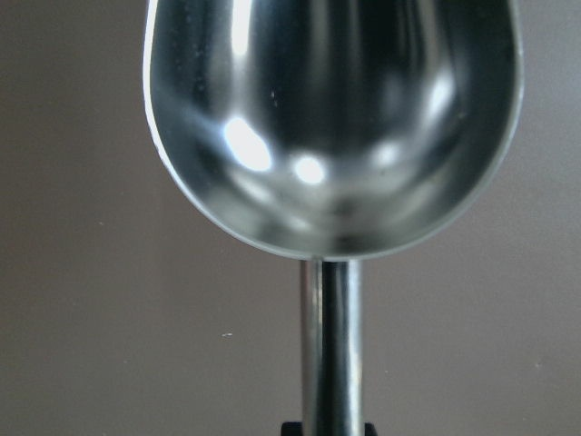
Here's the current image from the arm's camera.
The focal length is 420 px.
### Estimate the distance from the camera to the spot at pixel x=322, y=203.
Approximately 0.126 m

### how much further back is the spot at pixel x=546, y=242 compared to the spot at pixel x=421, y=210
Approximately 0.102 m

### The spot at pixel x=322, y=203 to the spot at pixel x=350, y=216, how far?
Approximately 0.009 m

